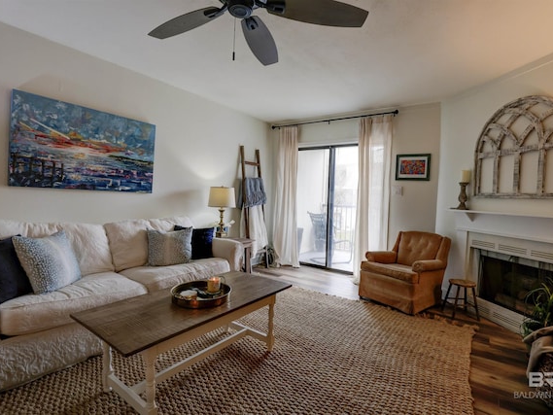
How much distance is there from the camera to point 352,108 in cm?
406

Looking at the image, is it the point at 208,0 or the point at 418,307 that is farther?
the point at 418,307

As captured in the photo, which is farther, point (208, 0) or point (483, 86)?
point (483, 86)

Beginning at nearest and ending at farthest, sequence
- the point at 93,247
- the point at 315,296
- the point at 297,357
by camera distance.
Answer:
the point at 297,357
the point at 93,247
the point at 315,296

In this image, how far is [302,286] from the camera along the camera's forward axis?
387 cm

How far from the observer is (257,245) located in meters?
4.69

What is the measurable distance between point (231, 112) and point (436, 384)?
4070 mm

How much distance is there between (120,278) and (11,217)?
1.06m

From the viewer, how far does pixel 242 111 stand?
4452mm

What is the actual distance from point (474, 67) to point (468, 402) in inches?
111

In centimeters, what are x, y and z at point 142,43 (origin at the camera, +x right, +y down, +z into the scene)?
(-118, -145, 249)

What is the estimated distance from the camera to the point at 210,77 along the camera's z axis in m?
3.16

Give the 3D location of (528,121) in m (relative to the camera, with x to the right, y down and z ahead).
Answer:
(2.39, -0.82, 2.59)

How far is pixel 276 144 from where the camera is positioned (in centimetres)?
507

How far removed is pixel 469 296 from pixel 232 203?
313 cm

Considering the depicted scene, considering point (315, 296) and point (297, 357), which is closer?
point (297, 357)

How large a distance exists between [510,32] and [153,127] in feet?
11.4

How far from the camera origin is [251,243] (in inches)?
154

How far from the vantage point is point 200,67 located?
2918 millimetres

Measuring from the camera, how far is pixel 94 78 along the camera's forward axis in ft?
9.30

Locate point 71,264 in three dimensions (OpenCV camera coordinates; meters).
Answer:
(-1.63, 0.46, 2.26)

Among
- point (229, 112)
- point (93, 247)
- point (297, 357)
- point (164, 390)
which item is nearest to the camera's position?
point (164, 390)

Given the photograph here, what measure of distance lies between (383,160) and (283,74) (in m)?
1.93
